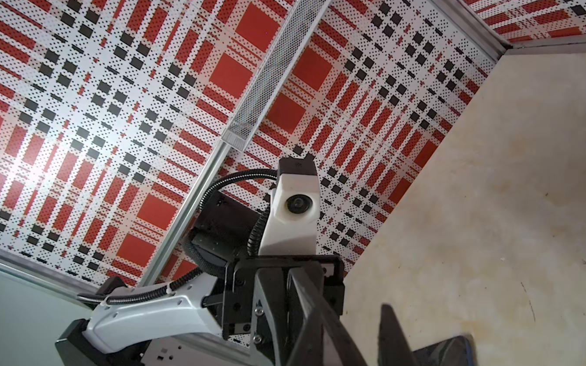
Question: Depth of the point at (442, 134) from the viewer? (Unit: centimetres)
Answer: 69.7 cm or so.

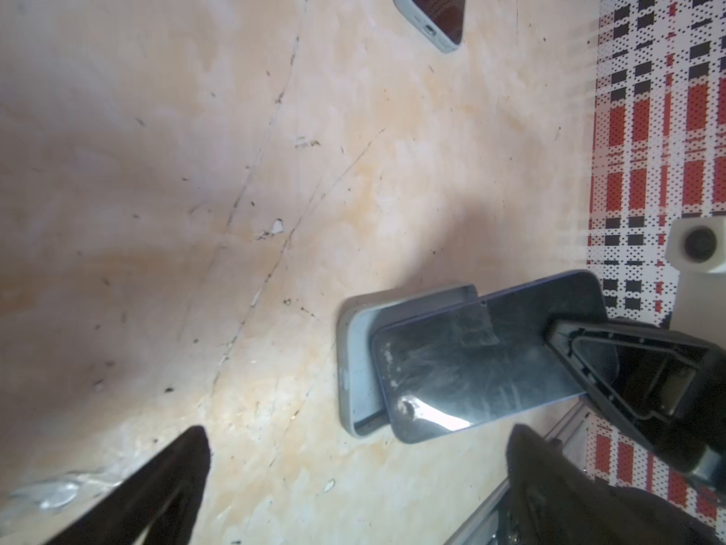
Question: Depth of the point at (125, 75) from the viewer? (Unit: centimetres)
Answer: 10.7 cm or so.

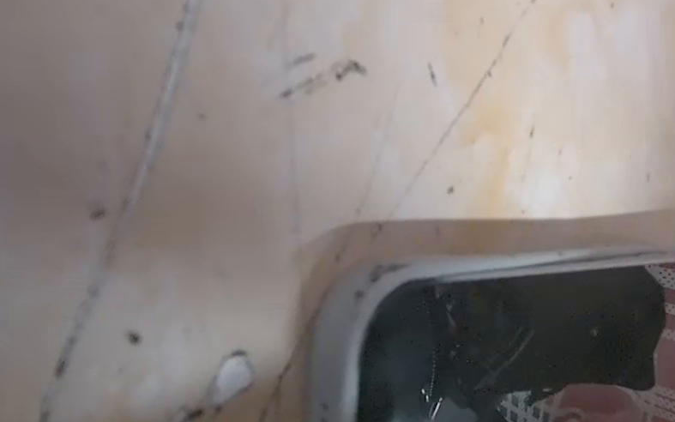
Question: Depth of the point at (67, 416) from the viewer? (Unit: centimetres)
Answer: 7.9 cm or so.

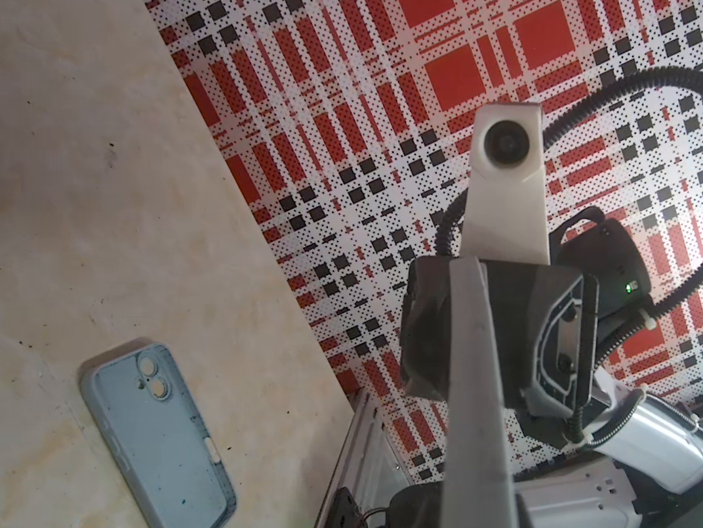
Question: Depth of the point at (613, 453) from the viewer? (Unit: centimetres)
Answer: 34.7 cm or so.

